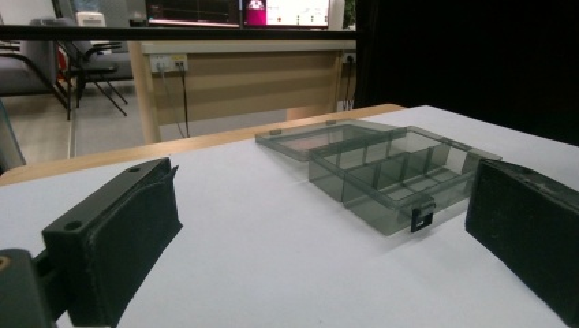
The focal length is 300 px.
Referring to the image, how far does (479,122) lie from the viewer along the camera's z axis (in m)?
0.596

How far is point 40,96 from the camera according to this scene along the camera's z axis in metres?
3.412

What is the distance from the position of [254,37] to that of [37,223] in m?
1.133

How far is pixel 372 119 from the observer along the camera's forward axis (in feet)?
1.968

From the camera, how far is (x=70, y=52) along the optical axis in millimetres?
2996

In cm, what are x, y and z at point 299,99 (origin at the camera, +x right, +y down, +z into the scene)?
(7.4, -41.0, 189.2)

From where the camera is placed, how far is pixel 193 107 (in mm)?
1595

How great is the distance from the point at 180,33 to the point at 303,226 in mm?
1049

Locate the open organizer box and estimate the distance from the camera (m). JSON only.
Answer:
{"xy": [389, 170], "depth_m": 0.345}

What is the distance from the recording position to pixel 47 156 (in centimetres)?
202.2

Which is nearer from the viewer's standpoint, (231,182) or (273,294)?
(273,294)

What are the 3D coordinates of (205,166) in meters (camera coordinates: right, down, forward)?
(-0.110, 0.004, 0.394)

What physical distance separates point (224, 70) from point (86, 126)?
173.1cm

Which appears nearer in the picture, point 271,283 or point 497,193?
point 497,193

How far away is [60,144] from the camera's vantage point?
2.218m

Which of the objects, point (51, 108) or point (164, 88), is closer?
point (164, 88)

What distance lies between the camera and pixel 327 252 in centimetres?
25.5

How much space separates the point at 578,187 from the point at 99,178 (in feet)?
1.950
